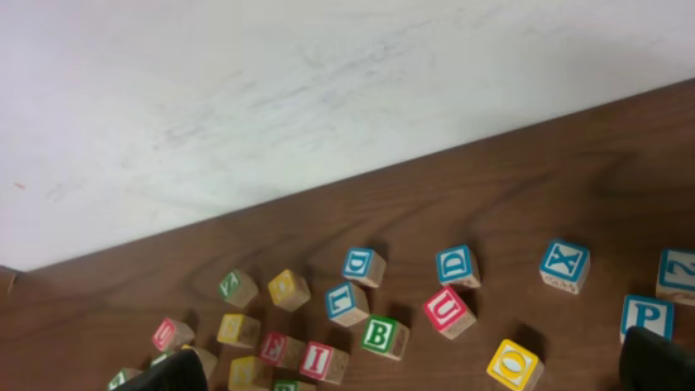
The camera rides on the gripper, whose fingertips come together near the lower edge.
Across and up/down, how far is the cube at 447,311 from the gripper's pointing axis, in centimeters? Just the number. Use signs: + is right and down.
3.9, 13.9

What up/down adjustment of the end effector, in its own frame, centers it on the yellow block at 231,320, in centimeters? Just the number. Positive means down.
21.2

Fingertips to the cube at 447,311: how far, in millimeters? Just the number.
258

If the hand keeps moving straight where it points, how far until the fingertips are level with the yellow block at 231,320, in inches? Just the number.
11.6

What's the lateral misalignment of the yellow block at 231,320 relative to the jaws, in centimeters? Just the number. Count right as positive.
-18.9

